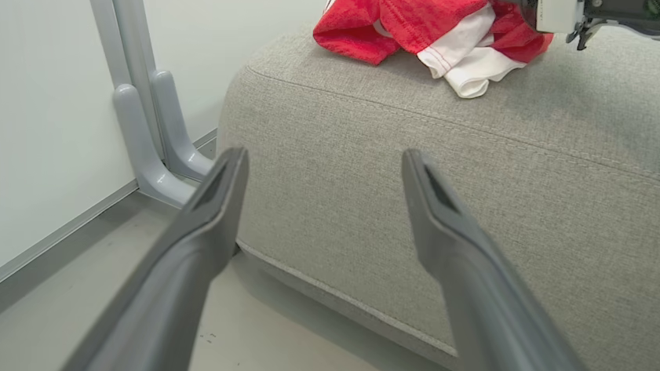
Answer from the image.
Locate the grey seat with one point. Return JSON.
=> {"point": [596, 184]}
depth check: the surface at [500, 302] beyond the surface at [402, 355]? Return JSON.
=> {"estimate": false}
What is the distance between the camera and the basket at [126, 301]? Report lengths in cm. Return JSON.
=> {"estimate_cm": null}
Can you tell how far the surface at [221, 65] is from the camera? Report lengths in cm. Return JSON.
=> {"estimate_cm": 68.7}
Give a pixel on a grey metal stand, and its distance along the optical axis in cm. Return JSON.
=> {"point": [124, 27], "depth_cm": 49.2}
